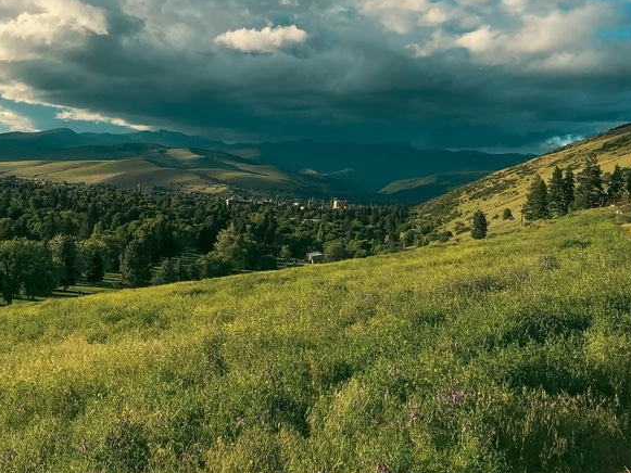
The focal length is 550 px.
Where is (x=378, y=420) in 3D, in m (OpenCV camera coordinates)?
(0.92, 2.66, 8.25)

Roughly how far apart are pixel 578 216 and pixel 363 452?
213 feet

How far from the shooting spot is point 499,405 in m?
8.32

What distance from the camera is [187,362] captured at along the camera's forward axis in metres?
13.3

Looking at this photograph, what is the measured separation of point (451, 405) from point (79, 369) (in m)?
9.65

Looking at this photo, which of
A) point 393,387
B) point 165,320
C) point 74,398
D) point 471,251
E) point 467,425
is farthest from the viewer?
point 471,251

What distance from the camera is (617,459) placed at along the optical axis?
763 cm

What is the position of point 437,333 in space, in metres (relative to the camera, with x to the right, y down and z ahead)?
(2.83, 2.24, 13.06)

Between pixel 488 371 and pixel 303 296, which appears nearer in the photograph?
pixel 488 371

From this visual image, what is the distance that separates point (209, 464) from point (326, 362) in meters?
4.65

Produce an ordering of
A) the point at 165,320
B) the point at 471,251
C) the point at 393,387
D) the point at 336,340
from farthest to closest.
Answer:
the point at 471,251, the point at 165,320, the point at 336,340, the point at 393,387

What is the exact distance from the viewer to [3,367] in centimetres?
1574

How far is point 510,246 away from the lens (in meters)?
37.8

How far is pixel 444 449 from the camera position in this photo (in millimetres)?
7227

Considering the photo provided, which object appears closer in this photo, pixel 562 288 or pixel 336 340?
pixel 336 340

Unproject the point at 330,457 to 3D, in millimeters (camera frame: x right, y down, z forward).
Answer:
(197, 2837, 7368)

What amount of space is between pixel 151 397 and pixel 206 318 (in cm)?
1170

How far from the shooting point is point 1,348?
20.9 metres

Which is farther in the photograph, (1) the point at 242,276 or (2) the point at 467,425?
(1) the point at 242,276

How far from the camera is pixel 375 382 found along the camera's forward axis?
9.90 m

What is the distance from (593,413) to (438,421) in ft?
7.92

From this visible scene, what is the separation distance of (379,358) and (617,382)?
4.33 m

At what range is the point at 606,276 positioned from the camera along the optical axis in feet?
60.8
